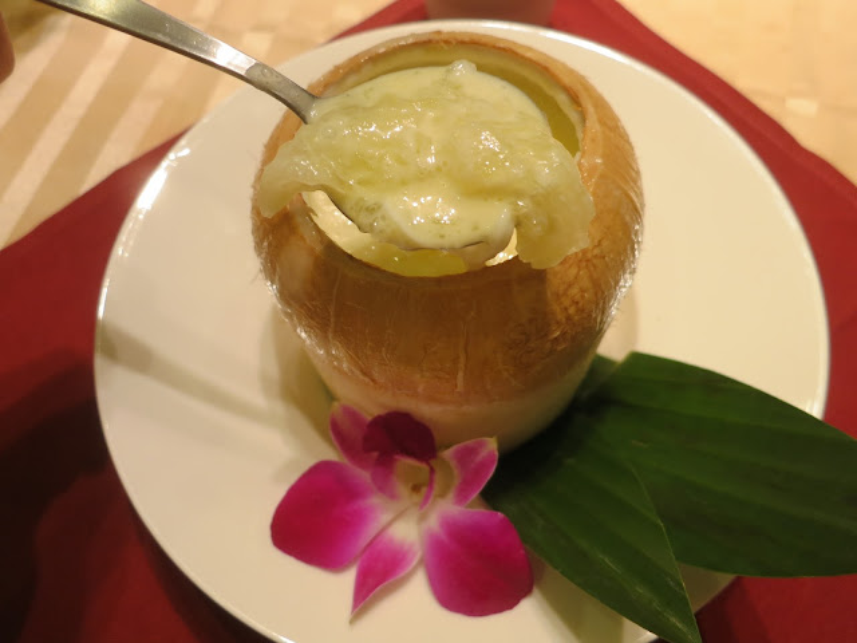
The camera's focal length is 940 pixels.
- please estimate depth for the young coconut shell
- 0.241 m
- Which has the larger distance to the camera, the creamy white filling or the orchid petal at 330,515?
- the orchid petal
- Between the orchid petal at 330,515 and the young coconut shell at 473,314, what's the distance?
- 0.082 m
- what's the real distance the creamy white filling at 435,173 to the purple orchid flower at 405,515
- 0.111 m
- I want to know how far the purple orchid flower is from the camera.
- 0.285 m
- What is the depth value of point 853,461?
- 0.251 m
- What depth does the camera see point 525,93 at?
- 0.285 m
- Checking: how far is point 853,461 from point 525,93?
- 0.140 m
